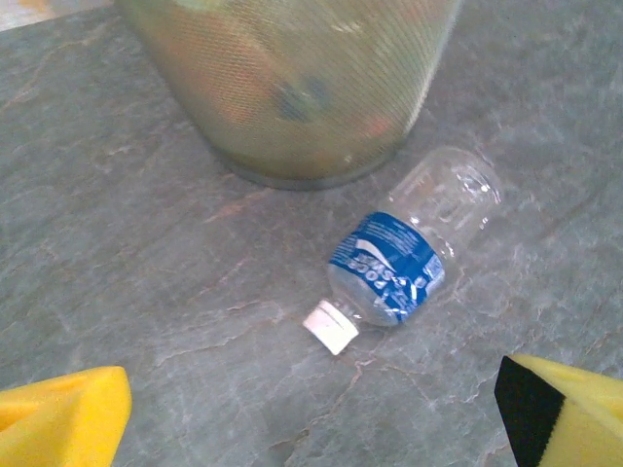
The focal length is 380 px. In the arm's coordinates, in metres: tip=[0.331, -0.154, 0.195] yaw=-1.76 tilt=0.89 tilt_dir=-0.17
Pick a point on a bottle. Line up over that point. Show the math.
Bottle: at (409, 251)
Where the gripper would land: (321, 398)
Gap right in the picture ≈ 0.056 m
Gap up in the picture ≈ 0.081 m
Picture right, in the arm's axes = (cos(yaw), sin(yaw)) = (cos(-1.76), sin(-1.76)) = (-0.188, -0.982)
Picture up, in the arm's axes = (-sin(yaw), cos(yaw)) = (0.982, -0.188)
Move = gap right × picture right + gap up × picture up = 0.056 × (-0.188, -0.982) + 0.081 × (0.982, -0.188) = (0.069, -0.070) m
Target = tip + move = (0.331, -0.154) + (0.069, -0.070) = (0.400, -0.224) m
Length of the move = √(0.069² + (-0.070)²) = 0.098 m
Already lined up (within 0.02 m)? 0.098 ≥ 0.02, so no
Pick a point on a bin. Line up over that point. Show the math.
Bin: at (292, 107)
Where the gripper would land: (321, 398)
Gap right in the picture ≈ -0.013 m
Gap up in the picture ≈ 0.152 m
Picture right, in the arm's axes = (cos(yaw), sin(yaw)) = (cos(-1.76), sin(-1.76)) = (-0.188, -0.982)
Picture up, in the arm's axes = (-sin(yaw), cos(yaw)) = (0.982, -0.188)
Move = gap right × picture right + gap up × picture up = -0.013 × (-0.188, -0.982) + 0.152 × (0.982, -0.188) = (0.152, -0.016) m
Target = tip + move = (0.331, -0.154) + (0.152, -0.016) = (0.483, -0.170) m
Length of the move = √(0.152² + (-0.016)²) = 0.153 m
Already lined up (within 0.02 m)? 0.153 ≥ 0.02, so no
